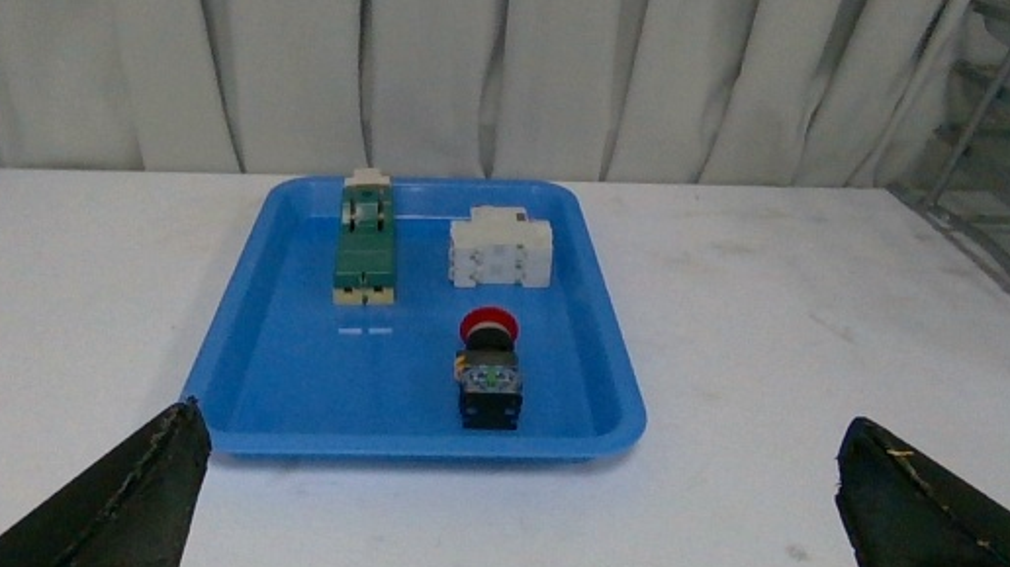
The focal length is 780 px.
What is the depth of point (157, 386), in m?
0.49
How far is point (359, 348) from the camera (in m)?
0.53
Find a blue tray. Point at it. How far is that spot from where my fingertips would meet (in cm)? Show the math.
Where the fingertips would meet: pixel (509, 411), depth: about 10.2 cm
Blue tray: pixel (298, 376), depth: about 50.2 cm
Ahead = object depth - fingertip depth = 50.2 - 10.2 = 40.0 cm
Right of the fingertips: about -10.0 cm
Down from the fingertips: about 6.2 cm
Total distance = sqrt(ahead^2 + right^2 + down^2) = sqrt(40.0^2 + (-10.0)^2 + 6.2^2) = 41.7 cm
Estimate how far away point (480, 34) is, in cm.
65.1
